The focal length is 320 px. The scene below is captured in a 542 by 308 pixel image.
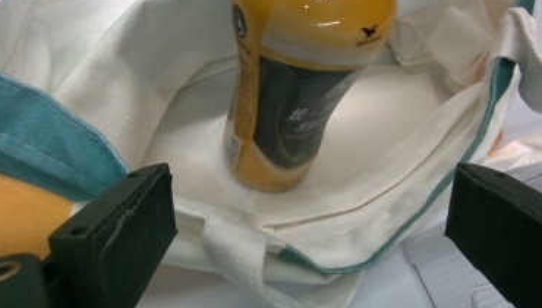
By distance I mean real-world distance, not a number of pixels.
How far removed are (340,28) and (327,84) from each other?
0.023m

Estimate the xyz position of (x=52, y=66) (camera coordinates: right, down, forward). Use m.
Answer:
(-0.120, -0.048, 0.177)

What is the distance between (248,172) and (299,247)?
6.1 cm

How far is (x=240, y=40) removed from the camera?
115 mm

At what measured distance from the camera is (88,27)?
205 millimetres

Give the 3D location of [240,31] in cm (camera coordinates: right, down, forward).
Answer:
(-1.0, -4.3, 11.2)

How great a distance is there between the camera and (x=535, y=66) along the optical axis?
0.123 m

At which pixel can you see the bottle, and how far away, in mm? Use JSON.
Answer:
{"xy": [299, 84], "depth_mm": 115}

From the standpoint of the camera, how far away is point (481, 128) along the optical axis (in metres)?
0.124

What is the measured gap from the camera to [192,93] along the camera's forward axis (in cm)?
23.4

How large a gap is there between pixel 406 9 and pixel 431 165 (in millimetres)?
119

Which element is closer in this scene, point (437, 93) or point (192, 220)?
point (192, 220)

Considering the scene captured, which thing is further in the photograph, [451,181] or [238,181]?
[238,181]

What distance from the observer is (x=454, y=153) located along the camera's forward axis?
13.1 cm

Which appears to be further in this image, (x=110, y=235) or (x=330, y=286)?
(x=330, y=286)

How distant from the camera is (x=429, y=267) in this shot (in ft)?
0.625

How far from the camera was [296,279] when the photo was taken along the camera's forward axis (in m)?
0.139

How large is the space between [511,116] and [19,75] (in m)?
0.341
